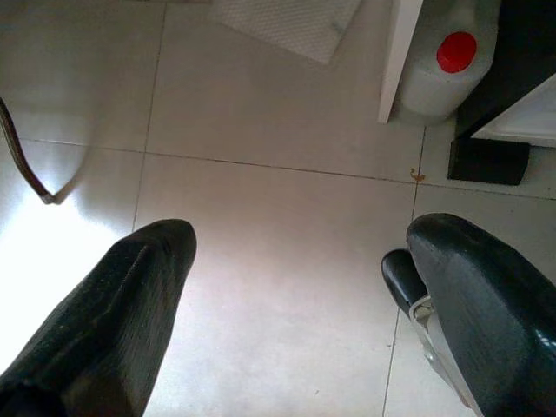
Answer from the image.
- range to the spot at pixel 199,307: 67.0 cm.
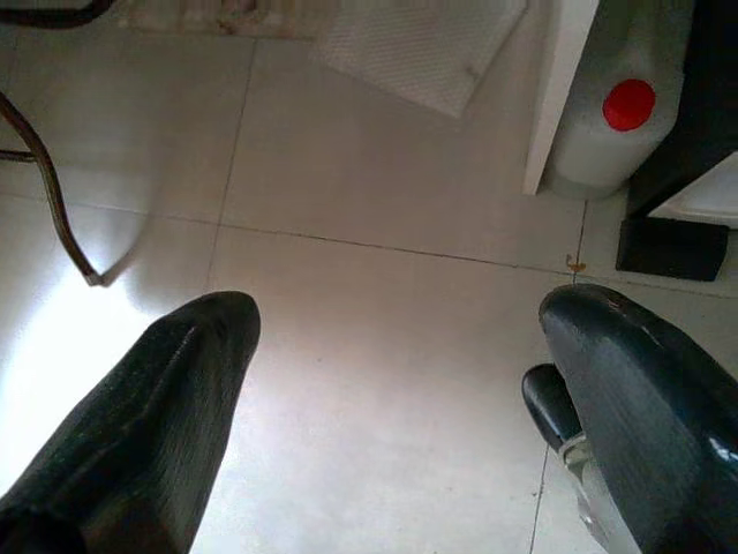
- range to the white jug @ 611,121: 42.7 cm.
